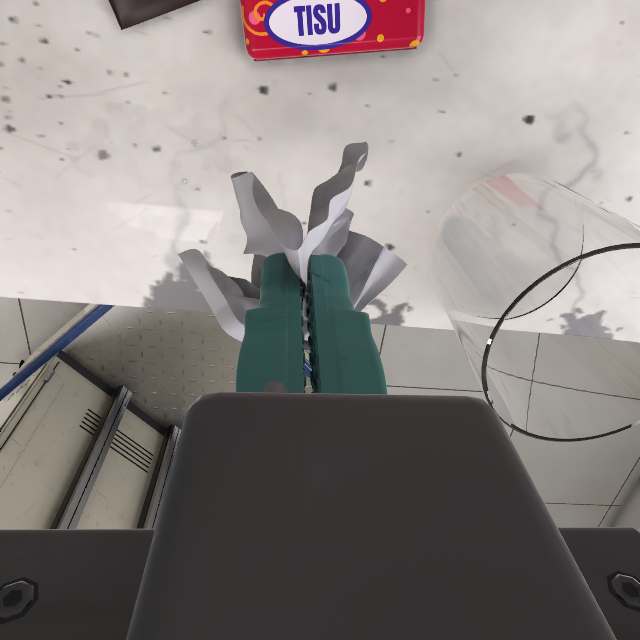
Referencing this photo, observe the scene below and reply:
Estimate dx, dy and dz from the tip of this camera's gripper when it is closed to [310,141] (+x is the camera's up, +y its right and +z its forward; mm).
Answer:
(75, 1, 87)

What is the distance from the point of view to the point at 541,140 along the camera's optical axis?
0.26 meters

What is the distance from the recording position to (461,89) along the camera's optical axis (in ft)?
0.81

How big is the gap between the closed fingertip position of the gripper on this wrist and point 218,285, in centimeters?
3.1

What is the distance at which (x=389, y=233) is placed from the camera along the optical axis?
0.927 feet

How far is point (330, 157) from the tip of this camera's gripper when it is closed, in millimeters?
115

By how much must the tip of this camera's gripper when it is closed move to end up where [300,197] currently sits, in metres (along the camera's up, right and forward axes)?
(0.051, -0.005, 0.102)

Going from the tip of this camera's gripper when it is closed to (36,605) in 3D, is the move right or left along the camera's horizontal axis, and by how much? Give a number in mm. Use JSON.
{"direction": "left", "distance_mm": 24}

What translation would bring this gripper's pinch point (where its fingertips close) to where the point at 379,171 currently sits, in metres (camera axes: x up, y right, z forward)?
(0.063, 0.036, 0.097)

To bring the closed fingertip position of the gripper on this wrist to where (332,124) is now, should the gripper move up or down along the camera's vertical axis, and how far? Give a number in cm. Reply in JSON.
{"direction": "up", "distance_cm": 8.2}

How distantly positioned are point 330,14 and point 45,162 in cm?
15.5

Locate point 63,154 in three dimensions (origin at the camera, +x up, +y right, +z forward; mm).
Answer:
(82, -127, 252)

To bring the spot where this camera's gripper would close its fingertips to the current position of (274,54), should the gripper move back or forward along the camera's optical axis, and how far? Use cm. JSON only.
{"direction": "forward", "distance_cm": 5.8}

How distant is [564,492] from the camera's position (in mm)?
1537

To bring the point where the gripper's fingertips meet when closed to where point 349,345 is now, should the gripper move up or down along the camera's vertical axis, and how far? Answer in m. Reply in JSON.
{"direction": "down", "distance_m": 0.020}

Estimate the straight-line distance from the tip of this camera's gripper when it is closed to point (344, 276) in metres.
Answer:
0.02

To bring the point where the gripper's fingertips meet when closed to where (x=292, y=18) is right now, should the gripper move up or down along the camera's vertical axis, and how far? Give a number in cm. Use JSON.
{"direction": "up", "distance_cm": 11.5}

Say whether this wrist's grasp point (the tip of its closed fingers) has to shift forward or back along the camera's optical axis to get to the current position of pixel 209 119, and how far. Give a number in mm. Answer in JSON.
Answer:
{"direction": "forward", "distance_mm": 80}

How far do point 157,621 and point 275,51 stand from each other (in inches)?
9.34

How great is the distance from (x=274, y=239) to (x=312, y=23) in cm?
11.0
